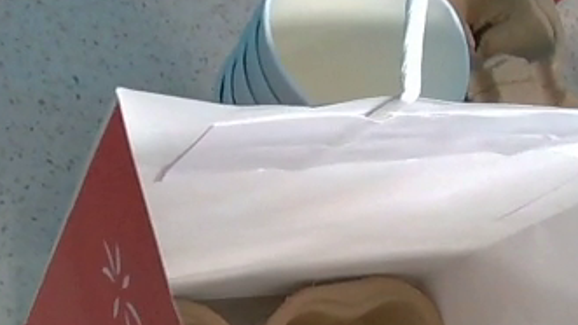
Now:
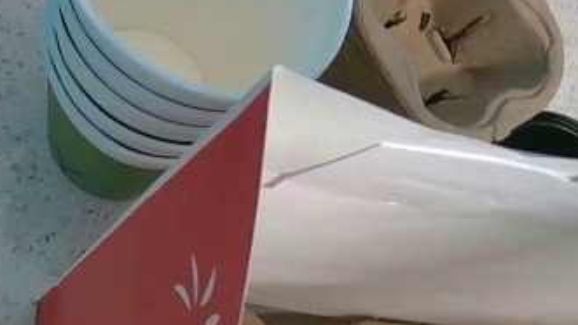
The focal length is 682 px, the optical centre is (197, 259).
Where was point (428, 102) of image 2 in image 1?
hidden
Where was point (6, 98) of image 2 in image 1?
hidden
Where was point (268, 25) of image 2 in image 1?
hidden
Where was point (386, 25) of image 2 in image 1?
hidden
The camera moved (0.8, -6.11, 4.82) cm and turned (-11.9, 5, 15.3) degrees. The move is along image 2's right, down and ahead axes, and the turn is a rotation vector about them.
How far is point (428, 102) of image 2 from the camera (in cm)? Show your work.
Match in image 1: hidden, so can't triangulate
Depth ≈ 34.8 cm
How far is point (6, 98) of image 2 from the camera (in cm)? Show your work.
Match in image 1: hidden, so can't triangulate
Depth ≈ 34.2 cm
